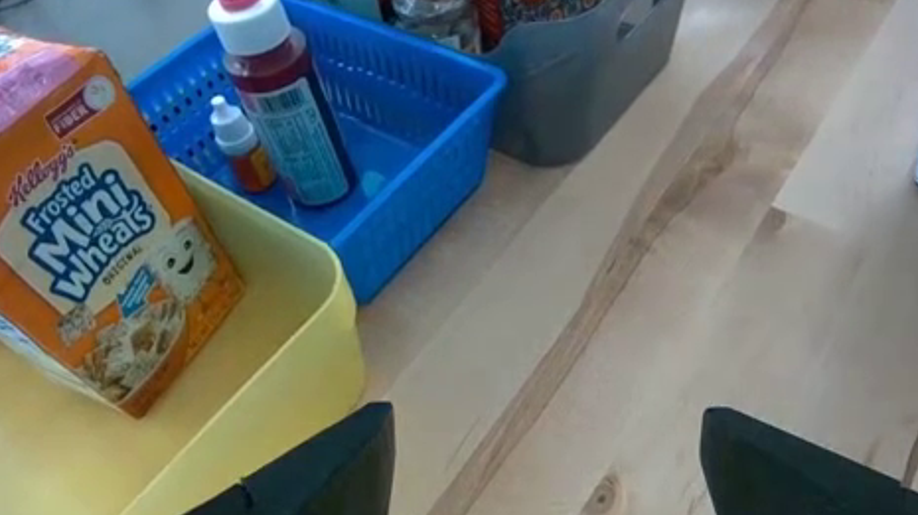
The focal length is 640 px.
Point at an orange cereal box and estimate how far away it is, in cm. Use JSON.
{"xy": [26, 212], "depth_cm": 18.4}
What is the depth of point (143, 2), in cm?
203.9
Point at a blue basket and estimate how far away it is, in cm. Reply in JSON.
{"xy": [413, 93], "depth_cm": 29.8}
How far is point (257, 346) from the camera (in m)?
0.27
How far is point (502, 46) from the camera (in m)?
0.26
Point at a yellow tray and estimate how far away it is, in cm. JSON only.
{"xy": [48, 478], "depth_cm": 24.5}
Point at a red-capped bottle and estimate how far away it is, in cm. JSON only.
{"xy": [269, 64], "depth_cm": 24.7}
